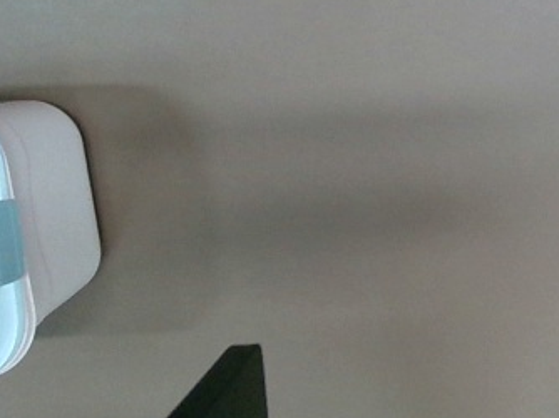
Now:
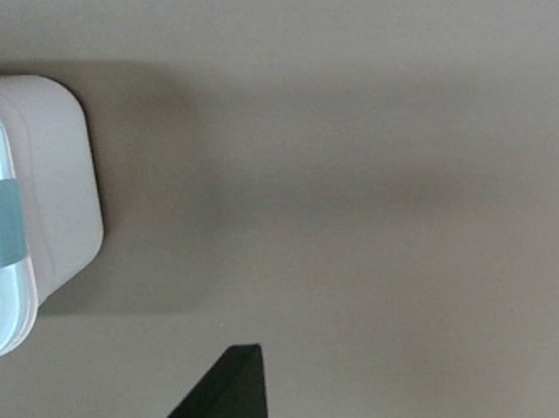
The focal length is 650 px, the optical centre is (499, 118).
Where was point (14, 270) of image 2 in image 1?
[12, 288]
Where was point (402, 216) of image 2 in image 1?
[393, 230]
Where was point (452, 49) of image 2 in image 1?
[438, 65]
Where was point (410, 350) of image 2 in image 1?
[405, 363]
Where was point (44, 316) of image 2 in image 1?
[42, 336]
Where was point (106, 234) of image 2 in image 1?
[103, 254]
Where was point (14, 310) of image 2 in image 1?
[12, 328]
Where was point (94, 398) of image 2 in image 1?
out of view
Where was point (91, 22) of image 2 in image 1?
[88, 47]
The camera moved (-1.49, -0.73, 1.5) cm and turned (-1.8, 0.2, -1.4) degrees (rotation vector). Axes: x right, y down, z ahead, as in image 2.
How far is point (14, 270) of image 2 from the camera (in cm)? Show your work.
Same point in image 1: (12, 288)
Lens distortion: too large to triangulate
Depth by eye ≈ 49.4 cm
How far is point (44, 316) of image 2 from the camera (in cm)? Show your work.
Same point in image 1: (42, 336)
Lens distortion: too large to triangulate
Depth by eye ≈ 67.3 cm
